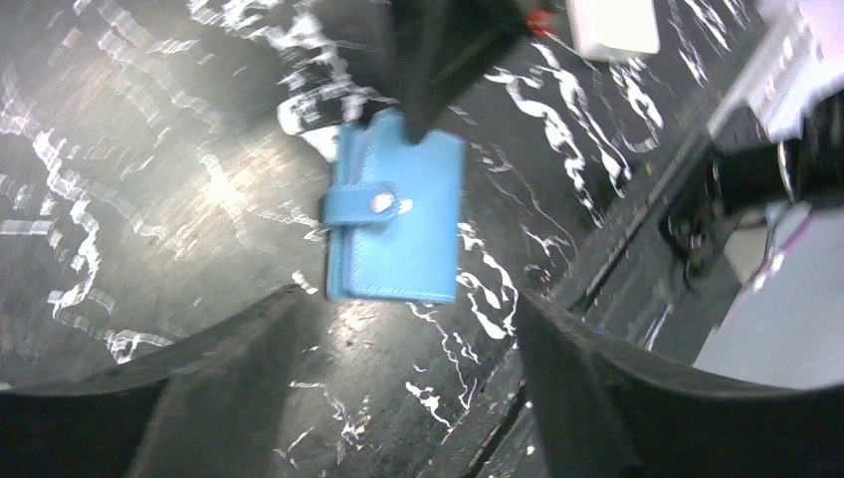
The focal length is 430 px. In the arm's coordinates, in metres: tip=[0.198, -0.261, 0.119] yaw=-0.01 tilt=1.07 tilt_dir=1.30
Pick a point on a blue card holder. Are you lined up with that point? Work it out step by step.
Blue card holder: pixel (391, 201)
Where the gripper would land, going straight down: (329, 296)
Offset right in the picture ≈ 0.022 m
Offset up in the picture ≈ 0.048 m
Picture right, in the arm's axes = (cos(yaw), sin(yaw)) = (cos(-0.01), sin(-0.01)) = (1.000, -0.010)
Picture up, in the arm's axes = (-sin(yaw), cos(yaw)) = (0.010, 1.000)
Move = offset right × picture right + offset up × picture up = 0.022 × (1.000, -0.010) + 0.048 × (0.010, 1.000) = (0.022, 0.048) m
Target = tip + move = (0.198, -0.261) + (0.022, 0.048) = (0.220, -0.213) m
Length of the move = √(0.022² + 0.048²) = 0.053 m
Lined up (within 0.02 m)? 0.053 ≥ 0.02, so no
